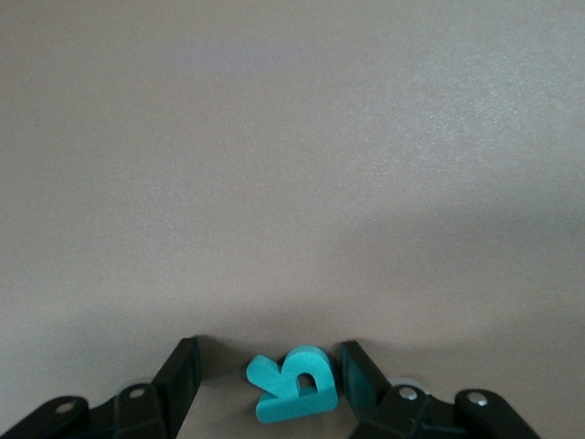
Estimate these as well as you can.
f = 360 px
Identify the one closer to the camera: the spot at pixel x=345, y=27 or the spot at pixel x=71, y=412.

spot at pixel x=71, y=412

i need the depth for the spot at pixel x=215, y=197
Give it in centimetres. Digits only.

15.7

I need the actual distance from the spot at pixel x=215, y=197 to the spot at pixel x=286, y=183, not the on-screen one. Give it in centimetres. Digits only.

3.2

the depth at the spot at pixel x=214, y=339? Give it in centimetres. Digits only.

15.6

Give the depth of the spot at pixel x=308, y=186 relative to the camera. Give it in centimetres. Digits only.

15.4

